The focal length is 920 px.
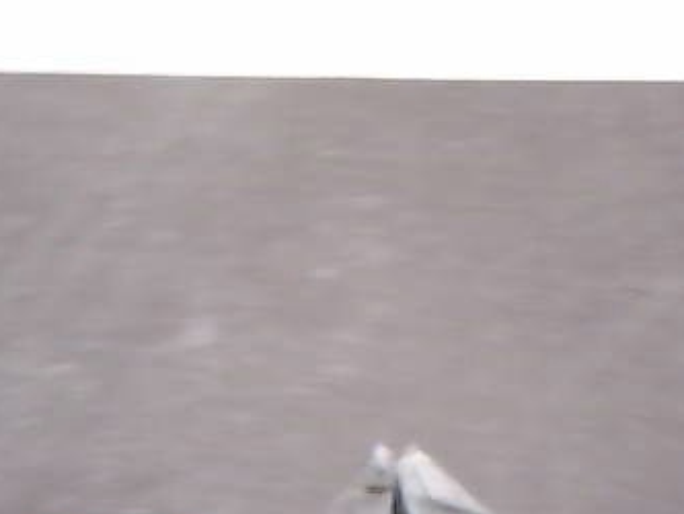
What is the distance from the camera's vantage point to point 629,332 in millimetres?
510

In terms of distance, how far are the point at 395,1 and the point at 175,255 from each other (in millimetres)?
300

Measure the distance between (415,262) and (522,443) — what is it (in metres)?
0.160

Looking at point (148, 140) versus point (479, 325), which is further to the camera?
point (148, 140)

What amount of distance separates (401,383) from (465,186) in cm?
20.3

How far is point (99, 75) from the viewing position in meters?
0.825

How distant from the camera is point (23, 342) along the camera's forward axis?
0.534 metres

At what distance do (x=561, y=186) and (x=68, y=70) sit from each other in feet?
1.456

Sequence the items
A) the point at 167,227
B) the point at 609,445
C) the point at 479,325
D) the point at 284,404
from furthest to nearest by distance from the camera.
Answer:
the point at 167,227 > the point at 479,325 > the point at 284,404 > the point at 609,445

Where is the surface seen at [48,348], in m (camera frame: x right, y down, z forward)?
(-0.164, 0.052, 0.528)

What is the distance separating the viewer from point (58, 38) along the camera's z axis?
0.810 m

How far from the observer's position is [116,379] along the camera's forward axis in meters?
0.504

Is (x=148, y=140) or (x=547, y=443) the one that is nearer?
(x=547, y=443)

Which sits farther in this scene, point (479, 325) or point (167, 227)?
point (167, 227)

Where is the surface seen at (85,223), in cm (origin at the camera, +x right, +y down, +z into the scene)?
(-17.1, -2.2, 63.3)

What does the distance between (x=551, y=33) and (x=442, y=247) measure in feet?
0.873

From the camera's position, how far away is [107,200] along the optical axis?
0.654m

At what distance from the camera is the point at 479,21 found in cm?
75.6

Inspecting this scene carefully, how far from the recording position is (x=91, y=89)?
0.802 meters

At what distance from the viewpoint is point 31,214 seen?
644 mm

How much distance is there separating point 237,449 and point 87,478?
0.234ft

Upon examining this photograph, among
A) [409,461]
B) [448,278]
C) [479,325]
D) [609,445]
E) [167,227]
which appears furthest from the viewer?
[167,227]

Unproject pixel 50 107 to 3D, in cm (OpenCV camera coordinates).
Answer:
(-23.5, -12.0, 77.5)
